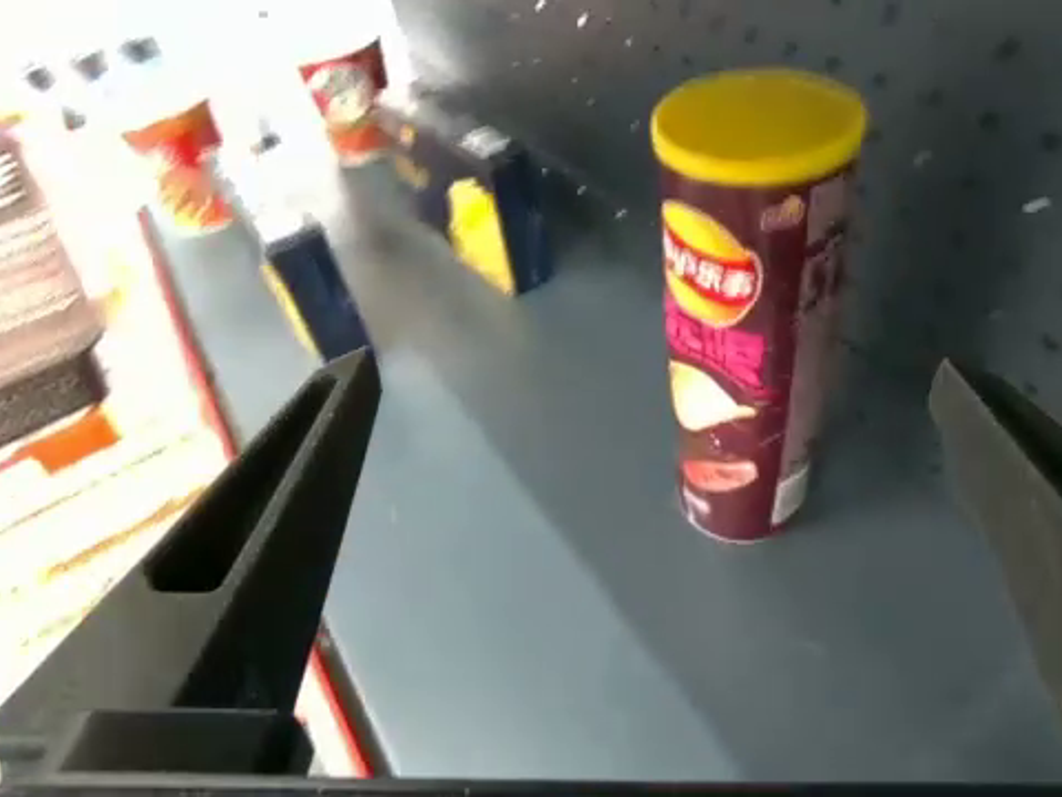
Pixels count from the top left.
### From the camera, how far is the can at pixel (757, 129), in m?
0.232 metres.

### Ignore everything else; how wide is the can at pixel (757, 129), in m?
0.066 metres.

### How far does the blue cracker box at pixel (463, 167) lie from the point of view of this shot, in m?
0.476 metres.

